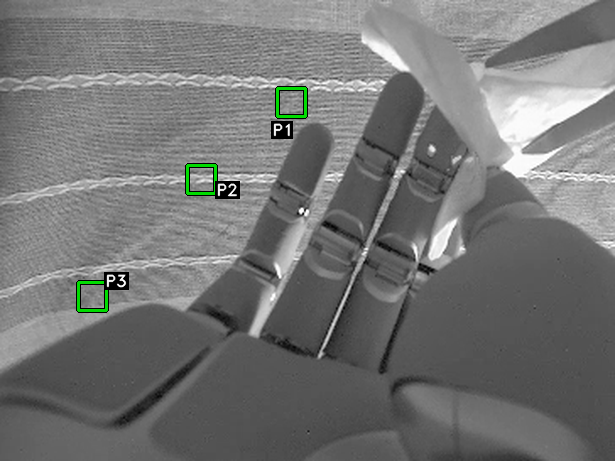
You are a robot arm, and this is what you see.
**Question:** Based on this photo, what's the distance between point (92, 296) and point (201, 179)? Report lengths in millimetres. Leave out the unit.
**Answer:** 215

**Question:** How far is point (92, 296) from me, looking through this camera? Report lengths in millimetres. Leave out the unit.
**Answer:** 582

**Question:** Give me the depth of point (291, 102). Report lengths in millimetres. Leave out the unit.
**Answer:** 495

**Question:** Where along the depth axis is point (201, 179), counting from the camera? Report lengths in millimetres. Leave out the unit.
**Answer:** 527

